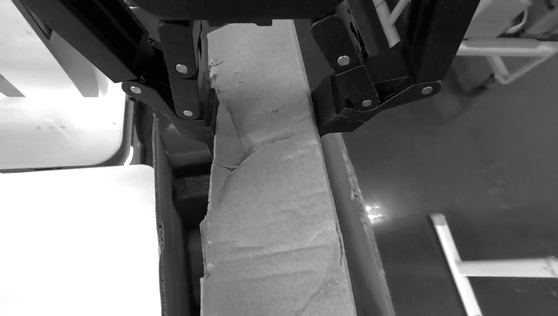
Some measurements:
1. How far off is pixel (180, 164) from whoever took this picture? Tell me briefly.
Its depth is about 21.3 in.
